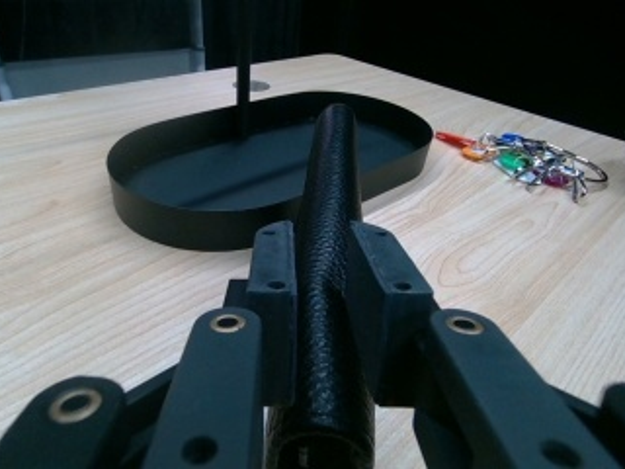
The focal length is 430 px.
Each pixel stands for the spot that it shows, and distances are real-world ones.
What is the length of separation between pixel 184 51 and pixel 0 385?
5.865 feet

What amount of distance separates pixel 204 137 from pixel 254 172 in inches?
2.68

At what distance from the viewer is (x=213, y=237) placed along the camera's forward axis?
0.257m

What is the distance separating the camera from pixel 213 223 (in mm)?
251

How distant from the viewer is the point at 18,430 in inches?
1.92

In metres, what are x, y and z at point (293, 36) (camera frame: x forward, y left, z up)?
(2.024, 0.092, 0.949)

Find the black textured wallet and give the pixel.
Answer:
[334, 196]

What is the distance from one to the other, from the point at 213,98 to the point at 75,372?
38.6 cm

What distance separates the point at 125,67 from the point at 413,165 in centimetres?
156.5

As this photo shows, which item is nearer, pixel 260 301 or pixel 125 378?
pixel 260 301

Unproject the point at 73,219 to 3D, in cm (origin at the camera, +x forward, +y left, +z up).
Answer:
(27.2, 16.1, 1.0)

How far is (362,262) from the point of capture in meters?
0.091

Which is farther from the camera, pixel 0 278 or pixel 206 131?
pixel 206 131

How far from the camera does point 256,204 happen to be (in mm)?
312

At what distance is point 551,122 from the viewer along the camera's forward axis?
1.816 feet

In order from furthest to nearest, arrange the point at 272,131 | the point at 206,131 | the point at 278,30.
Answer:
1. the point at 278,30
2. the point at 272,131
3. the point at 206,131

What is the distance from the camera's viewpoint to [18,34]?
4.697ft

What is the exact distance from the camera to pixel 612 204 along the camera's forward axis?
14.88 inches
